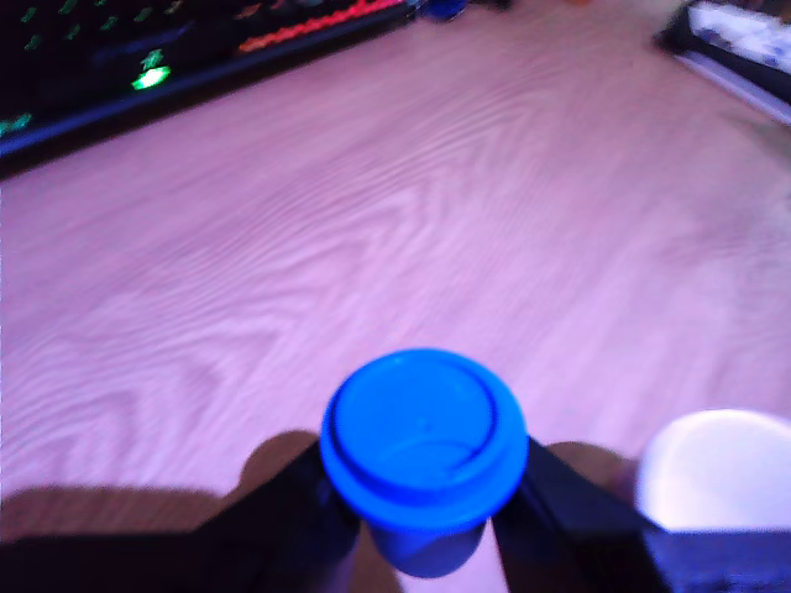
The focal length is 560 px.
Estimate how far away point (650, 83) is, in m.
0.479
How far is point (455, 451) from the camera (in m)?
0.082
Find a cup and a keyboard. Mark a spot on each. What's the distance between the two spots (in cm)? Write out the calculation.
Cup: at (424, 439), depth ≈ 8.3 cm
Keyboard: at (83, 62), depth ≈ 26.4 cm
Gap in the image plane ≈ 20.3 cm
Depth gap = 26.4 − 8.3 = 18.1 cm
Straight-line distance = √(gap in the image plane² + depth gap²) = √(20.3² + 18.1²) = 27.2 cm
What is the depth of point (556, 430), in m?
0.246
